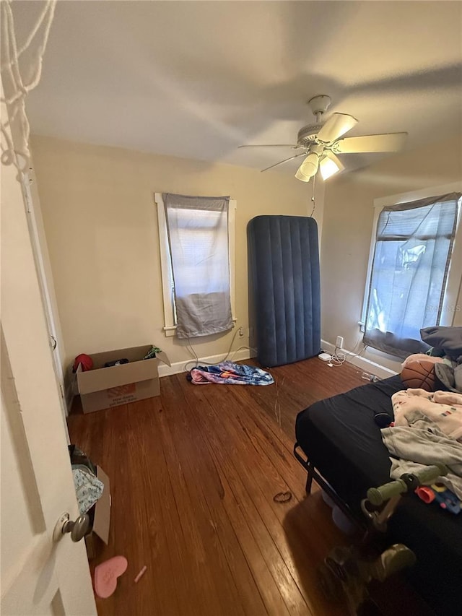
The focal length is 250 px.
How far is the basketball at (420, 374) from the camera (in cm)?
159.4
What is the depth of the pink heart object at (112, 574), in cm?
113.5
